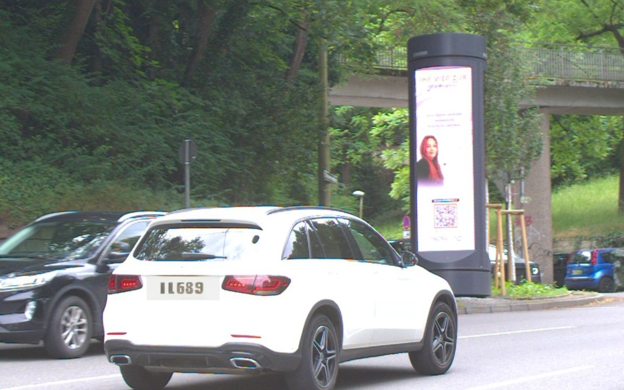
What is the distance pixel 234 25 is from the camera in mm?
42619

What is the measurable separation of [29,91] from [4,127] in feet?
3.00

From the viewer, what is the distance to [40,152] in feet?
95.6

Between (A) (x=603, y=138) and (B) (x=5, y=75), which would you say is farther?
(A) (x=603, y=138)

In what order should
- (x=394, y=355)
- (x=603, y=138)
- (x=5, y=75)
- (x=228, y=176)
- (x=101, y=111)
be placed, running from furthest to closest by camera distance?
(x=603, y=138), (x=228, y=176), (x=101, y=111), (x=5, y=75), (x=394, y=355)

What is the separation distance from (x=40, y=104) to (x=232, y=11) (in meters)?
8.24

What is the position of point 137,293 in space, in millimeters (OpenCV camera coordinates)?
(-1432, 807, 15162)

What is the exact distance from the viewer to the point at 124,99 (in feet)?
103

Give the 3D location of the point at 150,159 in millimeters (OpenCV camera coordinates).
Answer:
(-2703, -592, 30916)

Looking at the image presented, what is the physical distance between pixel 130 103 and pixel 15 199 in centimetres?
461

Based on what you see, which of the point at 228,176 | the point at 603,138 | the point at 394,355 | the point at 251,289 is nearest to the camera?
the point at 251,289

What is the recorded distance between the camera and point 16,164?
28.6 metres

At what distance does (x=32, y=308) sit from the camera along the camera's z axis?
20.2 m

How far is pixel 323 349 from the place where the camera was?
15423 mm

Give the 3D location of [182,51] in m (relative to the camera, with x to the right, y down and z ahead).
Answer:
(-2.52, -2.78, 36.12)

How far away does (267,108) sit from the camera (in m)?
36.9

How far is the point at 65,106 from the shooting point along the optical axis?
29.8 metres

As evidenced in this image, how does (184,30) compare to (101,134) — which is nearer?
(101,134)

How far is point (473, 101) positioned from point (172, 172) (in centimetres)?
560

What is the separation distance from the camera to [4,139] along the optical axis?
28.7 meters

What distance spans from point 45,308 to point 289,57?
24232 mm

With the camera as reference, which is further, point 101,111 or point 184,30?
point 184,30

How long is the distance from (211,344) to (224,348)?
15 cm
